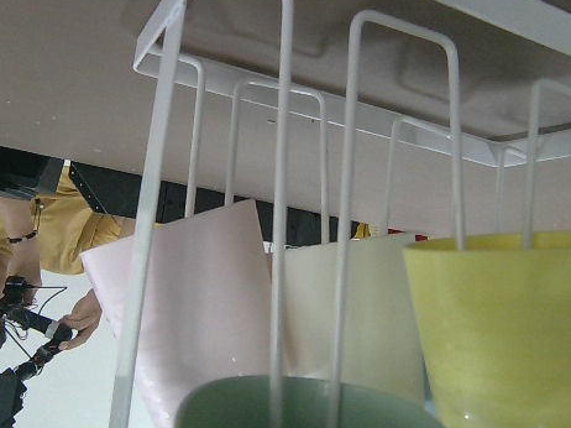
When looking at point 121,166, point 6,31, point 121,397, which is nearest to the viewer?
point 121,397

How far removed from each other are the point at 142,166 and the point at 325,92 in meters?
0.31

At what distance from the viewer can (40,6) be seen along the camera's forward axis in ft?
0.76

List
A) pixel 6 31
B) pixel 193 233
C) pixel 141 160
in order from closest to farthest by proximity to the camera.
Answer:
pixel 193 233 < pixel 6 31 < pixel 141 160

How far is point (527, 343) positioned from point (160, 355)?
0.13 metres

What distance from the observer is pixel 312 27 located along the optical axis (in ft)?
0.74

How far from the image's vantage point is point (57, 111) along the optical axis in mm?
391

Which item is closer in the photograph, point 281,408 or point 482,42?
point 281,408

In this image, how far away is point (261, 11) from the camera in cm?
21.5

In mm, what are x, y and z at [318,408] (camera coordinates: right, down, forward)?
(11, 63, 191)

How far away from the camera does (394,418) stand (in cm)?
18.4

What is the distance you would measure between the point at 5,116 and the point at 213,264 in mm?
281

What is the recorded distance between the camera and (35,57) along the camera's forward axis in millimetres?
288

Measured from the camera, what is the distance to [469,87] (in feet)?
0.88

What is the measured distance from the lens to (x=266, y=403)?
0.620 ft

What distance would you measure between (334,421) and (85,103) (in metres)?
0.27

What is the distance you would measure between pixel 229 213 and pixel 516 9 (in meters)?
0.12

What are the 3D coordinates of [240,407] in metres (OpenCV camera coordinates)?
(-0.014, 0.061, 0.185)

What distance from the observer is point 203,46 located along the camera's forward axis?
0.25 metres

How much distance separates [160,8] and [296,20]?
0.05 m

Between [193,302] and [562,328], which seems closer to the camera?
[562,328]

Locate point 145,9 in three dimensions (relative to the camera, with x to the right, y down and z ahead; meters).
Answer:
(-0.056, -0.081, 0.222)
